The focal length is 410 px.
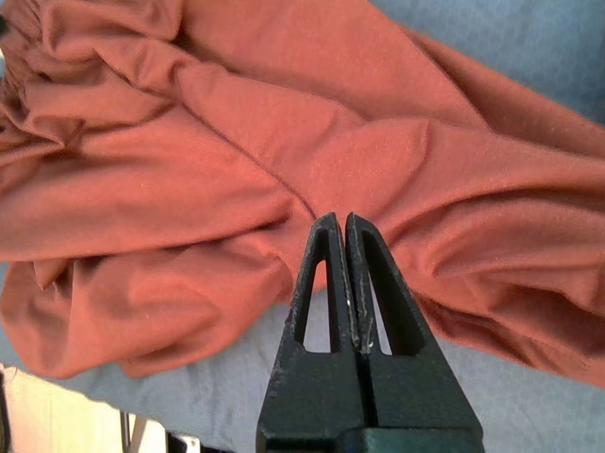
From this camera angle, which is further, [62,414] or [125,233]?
[62,414]

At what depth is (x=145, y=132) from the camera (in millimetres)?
273

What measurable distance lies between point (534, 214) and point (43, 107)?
30.8 centimetres

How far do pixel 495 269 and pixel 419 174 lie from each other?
0.058 meters

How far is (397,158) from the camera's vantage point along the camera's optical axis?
0.201 metres

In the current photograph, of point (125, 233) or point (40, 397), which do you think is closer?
point (125, 233)

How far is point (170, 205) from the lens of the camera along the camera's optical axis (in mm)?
275

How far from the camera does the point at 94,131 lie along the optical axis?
0.294 meters

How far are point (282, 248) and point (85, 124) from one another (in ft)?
0.585

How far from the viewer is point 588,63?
218 mm

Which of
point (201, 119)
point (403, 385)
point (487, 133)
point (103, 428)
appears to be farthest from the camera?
point (103, 428)

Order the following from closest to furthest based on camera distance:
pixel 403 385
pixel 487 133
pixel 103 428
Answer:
pixel 403 385 → pixel 487 133 → pixel 103 428

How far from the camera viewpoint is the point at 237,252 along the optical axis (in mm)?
267

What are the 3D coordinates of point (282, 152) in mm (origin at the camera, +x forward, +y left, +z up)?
(232, 12, 42)

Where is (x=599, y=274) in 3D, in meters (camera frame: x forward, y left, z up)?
(0.170, -0.128, -0.021)

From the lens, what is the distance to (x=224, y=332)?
29.1 cm

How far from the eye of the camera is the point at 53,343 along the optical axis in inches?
13.10

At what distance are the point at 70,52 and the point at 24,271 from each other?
187mm

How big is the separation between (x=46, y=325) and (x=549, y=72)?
40.6 cm

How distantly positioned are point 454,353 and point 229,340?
15.5cm

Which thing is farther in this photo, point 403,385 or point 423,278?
point 423,278

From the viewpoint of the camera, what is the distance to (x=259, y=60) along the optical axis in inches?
10.05

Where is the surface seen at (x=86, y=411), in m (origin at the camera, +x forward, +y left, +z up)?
(1.330, 0.710, -0.609)
